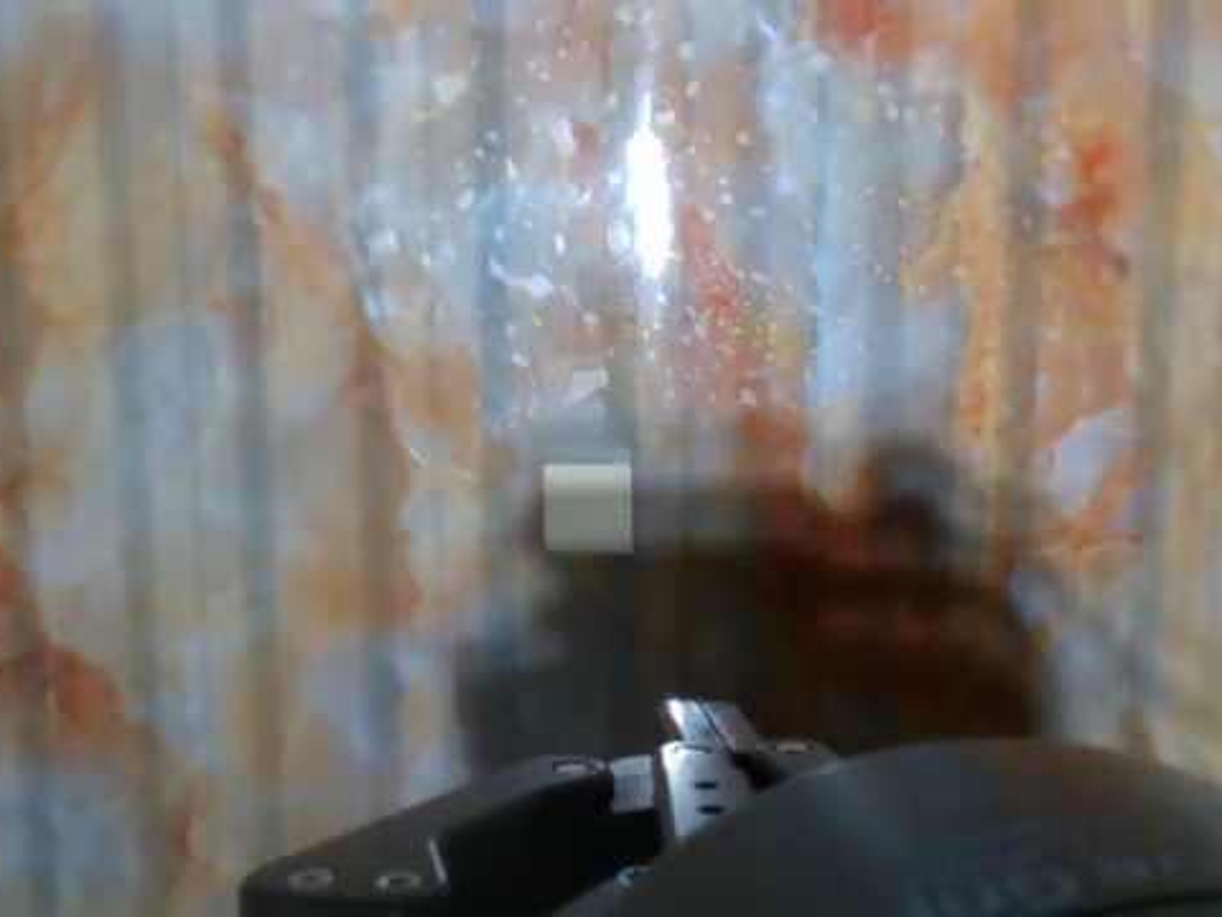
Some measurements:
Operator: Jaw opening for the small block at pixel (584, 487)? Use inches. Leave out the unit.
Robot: 1.1
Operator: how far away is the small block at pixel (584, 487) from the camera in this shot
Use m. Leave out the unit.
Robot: 0.388
